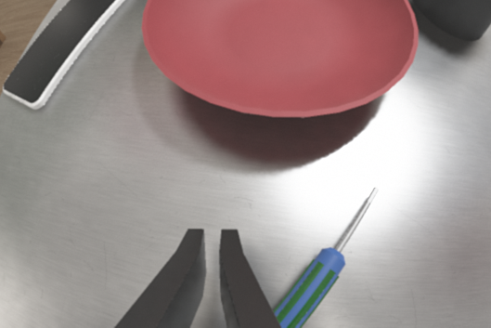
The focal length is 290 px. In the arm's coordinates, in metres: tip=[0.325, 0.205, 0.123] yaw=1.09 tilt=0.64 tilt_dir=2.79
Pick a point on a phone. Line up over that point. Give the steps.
Phone: at (59, 46)
Spot straight below the gripper: (224, 255)
Error right in the image ≈ -0.152 m
Error up in the image ≈ 0.166 m
Image right, in the arm's axes = (cos(yaw), sin(yaw)) = (cos(1.09), sin(1.09)) = (0.462, 0.887)
Image up, in the arm's axes = (-sin(yaw), cos(yaw)) = (-0.887, 0.462)
Move = error right · image right + error up · image up = -0.152 · (0.462, 0.887) + 0.166 · (-0.887, 0.462) = (-0.217, -0.058) m
Goal = tip + move = (0.325, 0.205) + (-0.217, -0.058) = (0.108, 0.147) m
Distance to move = √((-0.217)² + (-0.058)²) = 0.225 m
Already lined up (within 0.02 m)? 0.225 ≥ 0.02, so no
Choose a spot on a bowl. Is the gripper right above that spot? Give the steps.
Bowl: at (282, 48)
Spot straight below the gripper: (224, 255)
Error right in the image ≈ 0.040 m
Error up in the image ≈ 0.136 m
Image right, in the arm's axes = (cos(yaw), sin(yaw)) = (cos(1.09), sin(1.09)) = (0.462, 0.887)
Image up, in the arm's axes = (-sin(yaw), cos(yaw)) = (-0.887, 0.462)
Move = error right · image right + error up · image up = 0.040 · (0.462, 0.887) + 0.136 · (-0.887, 0.462) = (-0.102, 0.098) m
Goal = tip + move = (0.325, 0.205) + (-0.102, 0.098) = (0.223, 0.303) m
Distance to move = √((-0.102)² + 0.098²) = 0.141 m
Lined up (within 0.02 m)? 0.141 ≥ 0.02, so no
